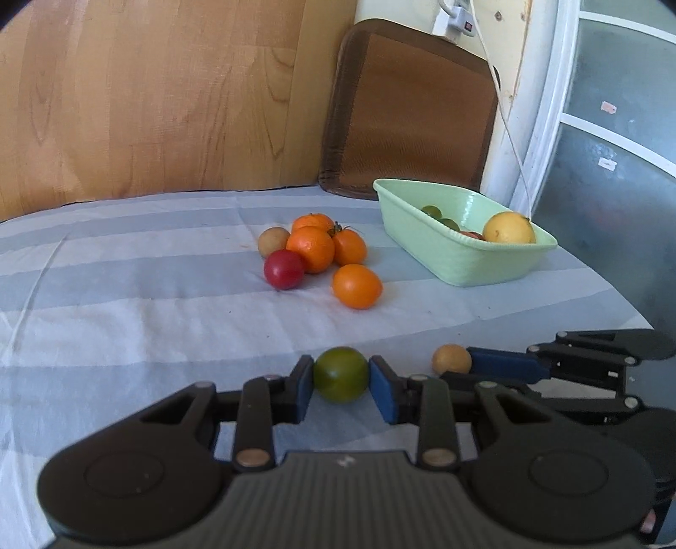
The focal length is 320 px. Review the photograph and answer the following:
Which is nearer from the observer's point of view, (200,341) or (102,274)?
(200,341)

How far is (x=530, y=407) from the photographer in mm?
74

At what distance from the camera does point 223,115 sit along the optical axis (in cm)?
35.7

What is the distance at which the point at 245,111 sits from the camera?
36.6cm

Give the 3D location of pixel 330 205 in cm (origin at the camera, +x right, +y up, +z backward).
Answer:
(-2.2, 11.0, -39.9)

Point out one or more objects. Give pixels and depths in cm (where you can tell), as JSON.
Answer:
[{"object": "green tomato", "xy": [340, 374], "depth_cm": 13.6}, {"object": "white cable", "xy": [511, 140]}, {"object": "pale green bowl", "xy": [473, 262], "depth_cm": 24.2}, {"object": "yellow lemon", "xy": [508, 228], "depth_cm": 28.6}, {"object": "wooden board", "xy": [169, 97], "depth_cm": 31.1}, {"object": "red tomato", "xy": [284, 269], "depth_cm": 21.1}]

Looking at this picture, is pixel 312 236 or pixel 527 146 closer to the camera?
pixel 312 236

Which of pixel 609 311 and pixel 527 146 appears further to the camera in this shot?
pixel 527 146

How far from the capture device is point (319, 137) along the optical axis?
45.0cm

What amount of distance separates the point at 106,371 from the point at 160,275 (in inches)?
3.84

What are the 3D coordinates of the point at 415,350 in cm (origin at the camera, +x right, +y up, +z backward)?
(4.4, -3.9, -19.5)

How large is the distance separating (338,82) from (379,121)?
0.099m

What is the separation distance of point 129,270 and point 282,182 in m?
0.293

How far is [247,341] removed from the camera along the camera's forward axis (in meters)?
0.176

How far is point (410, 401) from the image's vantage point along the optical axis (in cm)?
10.1

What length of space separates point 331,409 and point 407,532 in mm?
113

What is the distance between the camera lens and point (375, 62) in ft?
1.280

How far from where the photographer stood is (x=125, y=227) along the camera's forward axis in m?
0.269
